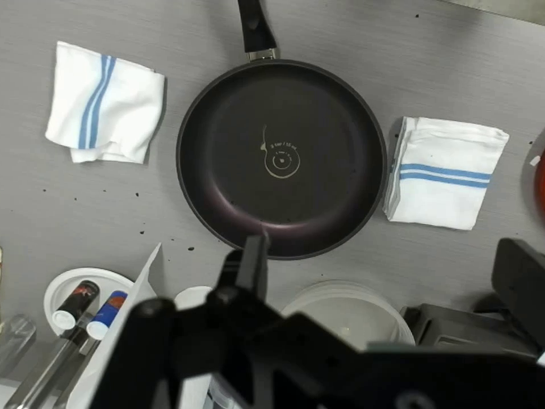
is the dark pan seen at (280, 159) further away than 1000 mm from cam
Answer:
Nope.
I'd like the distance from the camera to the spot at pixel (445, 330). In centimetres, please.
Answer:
About 64.0 cm.
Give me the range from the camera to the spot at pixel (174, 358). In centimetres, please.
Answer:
It's about 10.2 cm away.
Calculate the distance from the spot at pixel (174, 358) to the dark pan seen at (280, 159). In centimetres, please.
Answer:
I get 55.5 cm.
